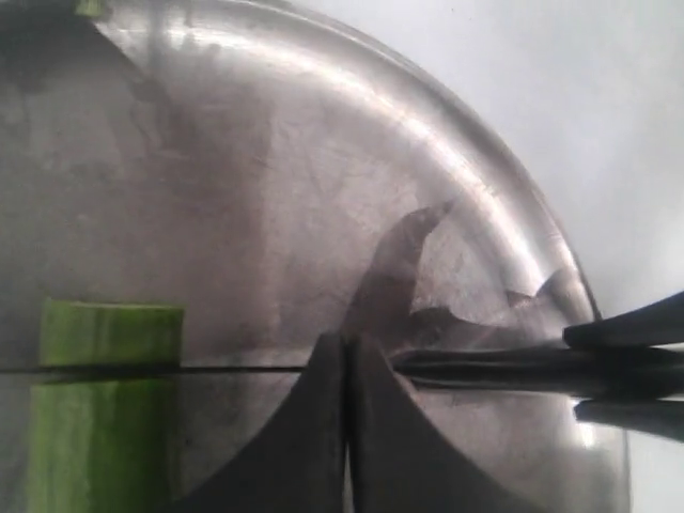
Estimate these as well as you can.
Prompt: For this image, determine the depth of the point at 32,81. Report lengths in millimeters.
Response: 120

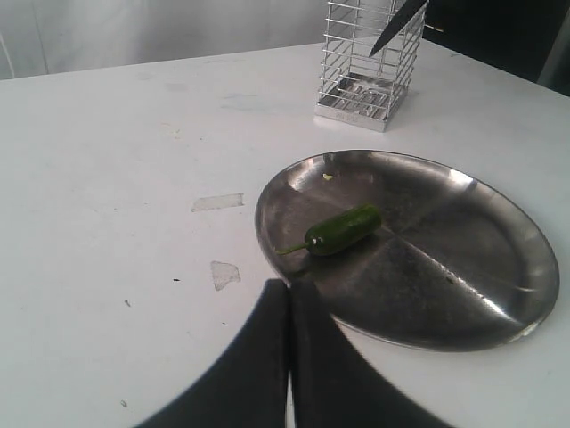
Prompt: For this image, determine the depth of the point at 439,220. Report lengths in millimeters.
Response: 415

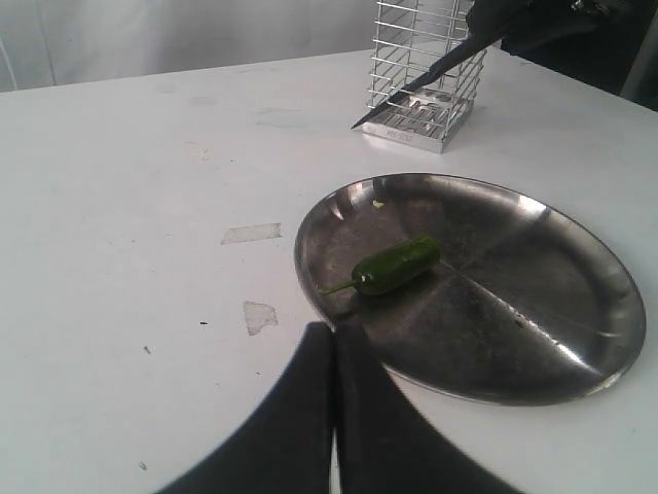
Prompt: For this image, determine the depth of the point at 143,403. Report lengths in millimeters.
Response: 279

